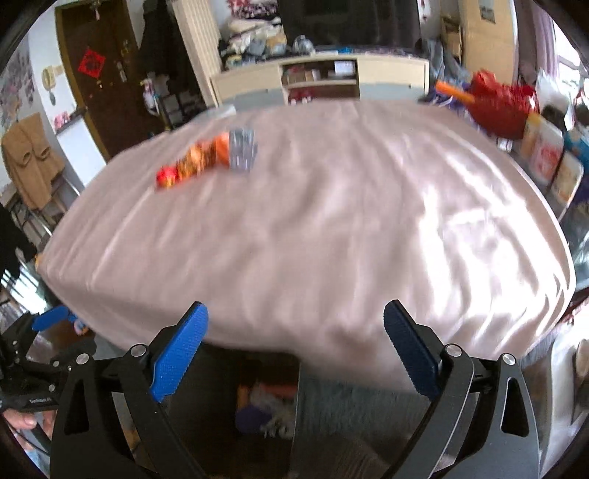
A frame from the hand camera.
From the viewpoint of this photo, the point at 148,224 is 0.258 meters away.
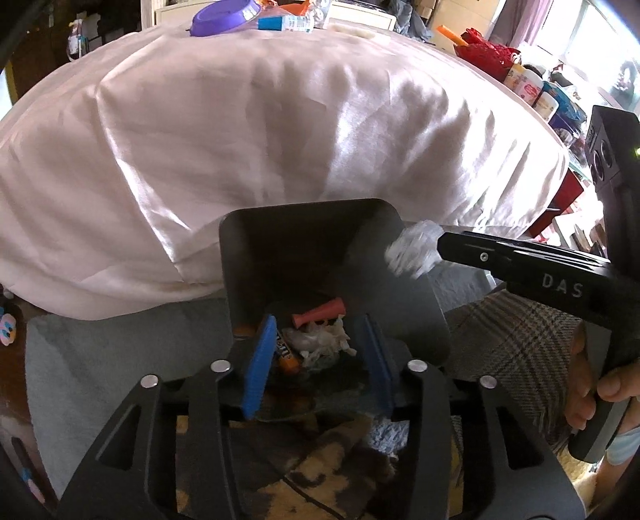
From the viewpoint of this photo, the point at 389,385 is 0.071 meters away.
